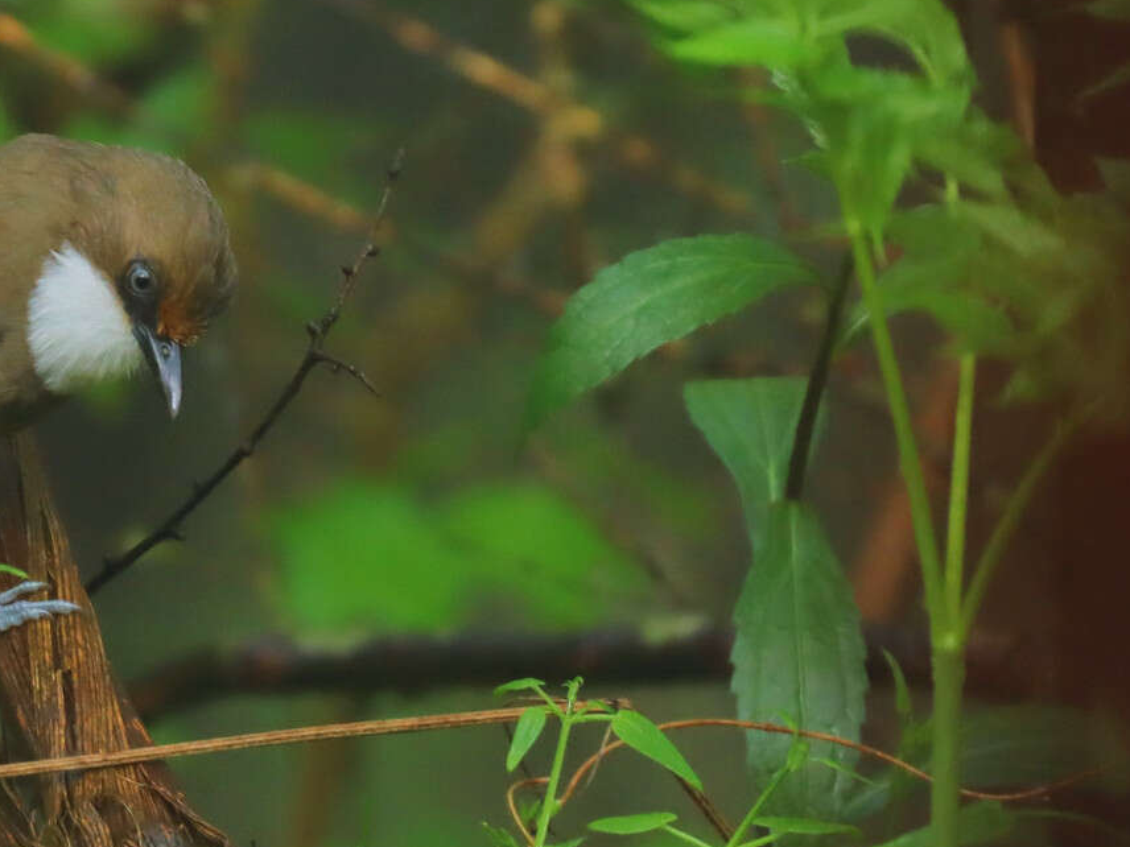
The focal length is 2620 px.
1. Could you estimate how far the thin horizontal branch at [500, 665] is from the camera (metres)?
0.792 metres
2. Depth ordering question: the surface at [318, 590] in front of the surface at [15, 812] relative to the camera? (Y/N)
N
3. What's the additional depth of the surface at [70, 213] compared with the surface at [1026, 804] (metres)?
0.232 metres
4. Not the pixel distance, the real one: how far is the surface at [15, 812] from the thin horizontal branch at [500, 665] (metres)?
0.268 metres
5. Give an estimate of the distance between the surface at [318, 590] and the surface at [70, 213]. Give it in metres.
0.395 metres
